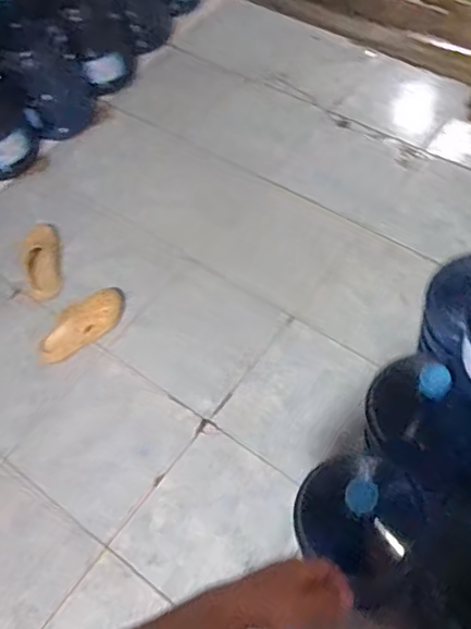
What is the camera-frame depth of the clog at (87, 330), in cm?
181.3
